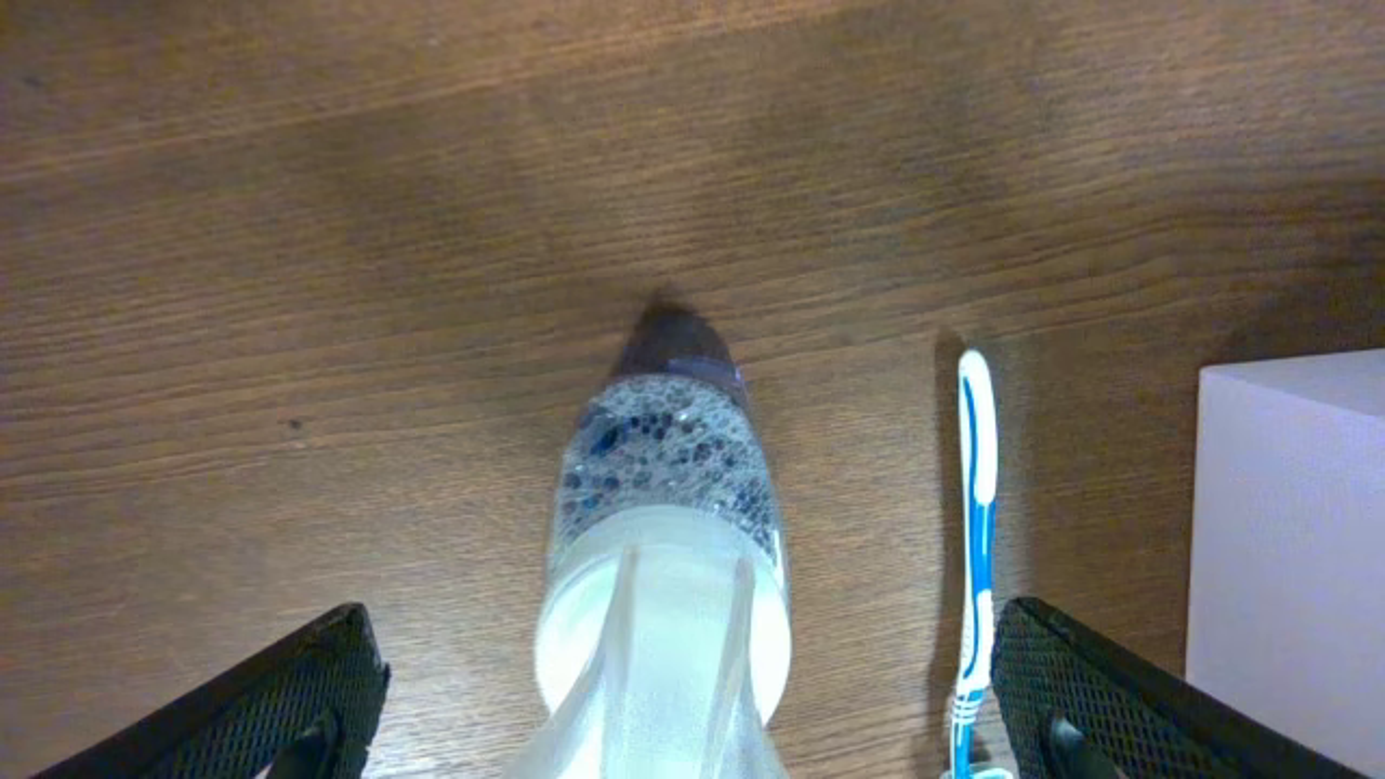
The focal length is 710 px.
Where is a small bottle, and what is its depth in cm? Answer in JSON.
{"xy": [661, 645], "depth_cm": 9.6}
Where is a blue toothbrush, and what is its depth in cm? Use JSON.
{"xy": [974, 375], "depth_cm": 21.7}
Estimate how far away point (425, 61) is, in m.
0.212
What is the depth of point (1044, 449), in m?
0.232
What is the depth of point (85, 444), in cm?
24.0
